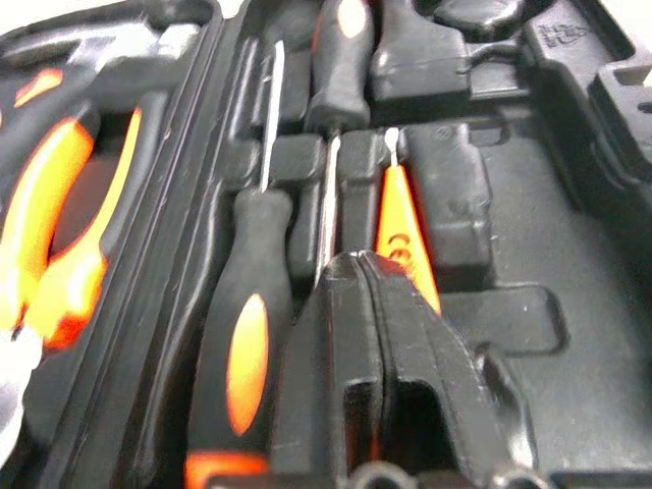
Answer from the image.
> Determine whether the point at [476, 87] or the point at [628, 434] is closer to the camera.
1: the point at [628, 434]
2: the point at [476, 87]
1
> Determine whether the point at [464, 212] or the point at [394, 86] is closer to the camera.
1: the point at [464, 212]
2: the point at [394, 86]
1
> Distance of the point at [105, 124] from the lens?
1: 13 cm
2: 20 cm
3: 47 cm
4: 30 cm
1
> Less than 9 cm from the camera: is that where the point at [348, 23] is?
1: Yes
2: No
2
